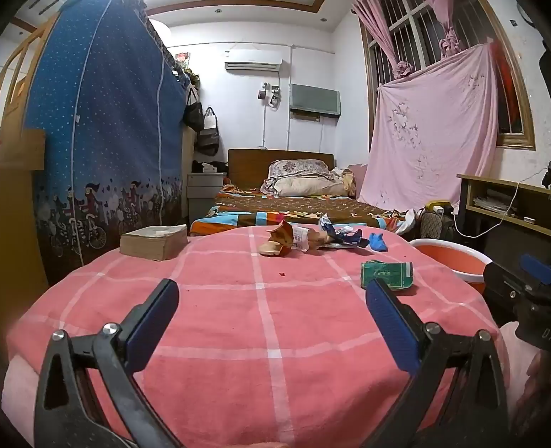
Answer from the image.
Query: Checking: how far is the point at (137, 301) from the point at (187, 126) (cm)? Answer in a sentence.
Result: As the crow flies, the point at (137, 301) to the point at (187, 126) is 222.2cm.
Query: Depth check: which is nearer the camera, the point at (83, 192) or the point at (224, 382)? Answer in a sentence.
Result: Between the point at (83, 192) and the point at (224, 382), the one more in the foreground is the point at (224, 382).
Query: Given 19cm, is the point at (356, 263) nearer the camera than that?
Result: No
Query: Find the distance between the point at (364, 200) and the camera. (in cm) Answer in a sentence.
Result: In this image, the depth of the point at (364, 200) is roughly 199.8cm.
Query: The point at (187, 126) and the point at (392, 239): which one is nearer to the camera? Answer in a sentence.
Result: Of the point at (187, 126) and the point at (392, 239), the lower depth value goes to the point at (392, 239).
Query: If you stretched a string from the point at (224, 382) straight to the point at (356, 263), how long would it be (cm)? Answer in a sentence.
Result: The point at (224, 382) and the point at (356, 263) are 22.9cm apart.
